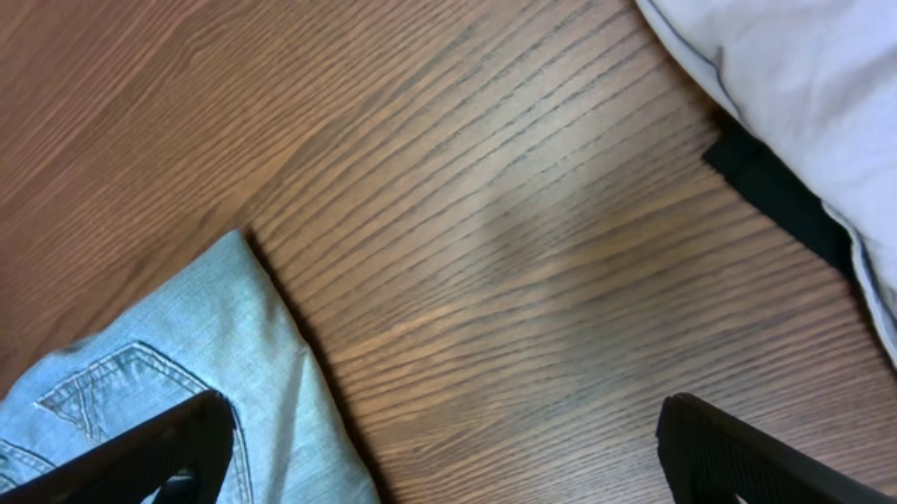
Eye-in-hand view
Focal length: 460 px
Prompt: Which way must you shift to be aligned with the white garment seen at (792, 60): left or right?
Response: right

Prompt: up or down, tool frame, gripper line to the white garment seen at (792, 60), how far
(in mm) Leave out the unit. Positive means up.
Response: 66

